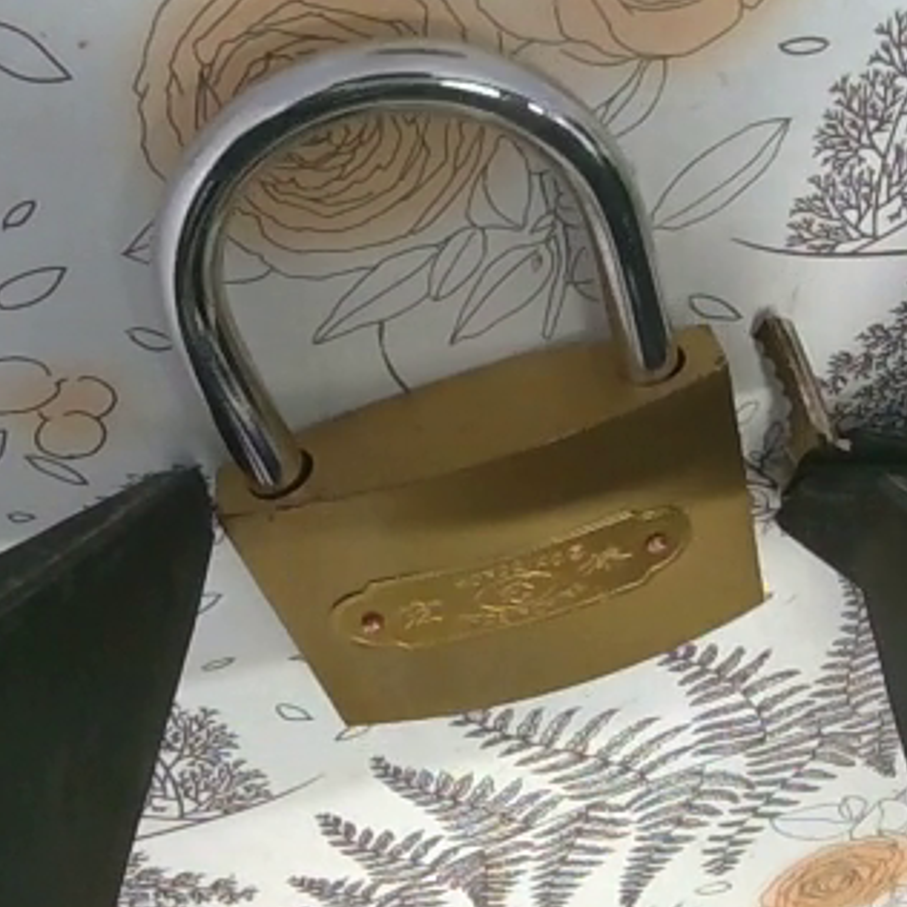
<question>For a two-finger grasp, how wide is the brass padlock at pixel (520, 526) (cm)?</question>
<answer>Edge to edge, the brass padlock at pixel (520, 526) spans 5.5 cm.</answer>
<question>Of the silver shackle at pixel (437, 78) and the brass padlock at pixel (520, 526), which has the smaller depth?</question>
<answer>Of the silver shackle at pixel (437, 78) and the brass padlock at pixel (520, 526), nearest the camera position is the silver shackle.</answer>
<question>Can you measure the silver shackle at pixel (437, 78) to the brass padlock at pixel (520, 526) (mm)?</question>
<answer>The distance from the silver shackle at pixel (437, 78) to the brass padlock at pixel (520, 526) is 59 mm.</answer>
